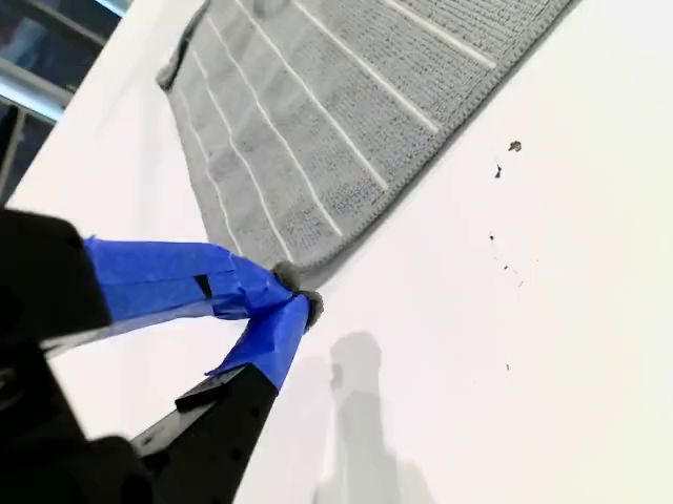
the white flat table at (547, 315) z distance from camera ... 11.4 centimetres
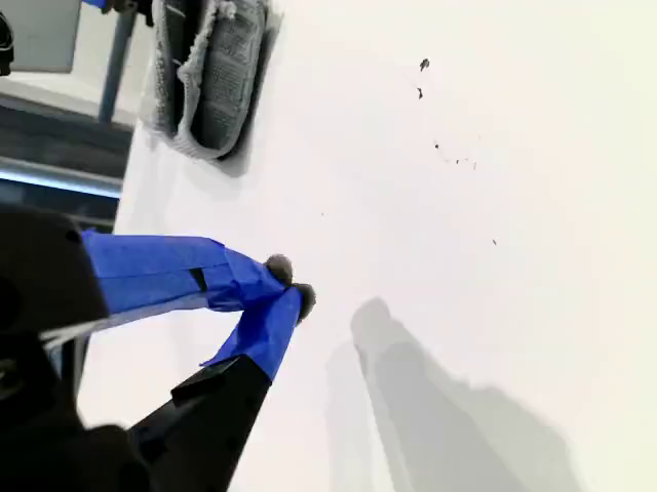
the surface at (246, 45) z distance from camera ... 26.0 centimetres
